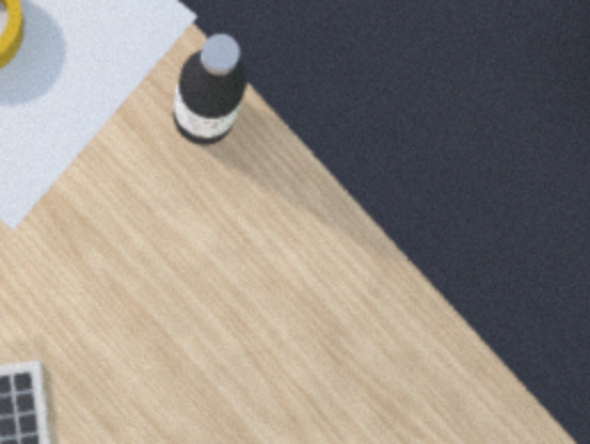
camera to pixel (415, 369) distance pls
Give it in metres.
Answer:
Its depth is about 1.38 metres.
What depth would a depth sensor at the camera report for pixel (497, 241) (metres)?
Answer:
2.07 metres from the camera.
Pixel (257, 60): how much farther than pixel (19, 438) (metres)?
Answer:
My estimate is 0.75 metres.
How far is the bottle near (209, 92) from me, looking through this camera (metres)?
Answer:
The camera is 1.22 metres from the bottle near (209, 92).
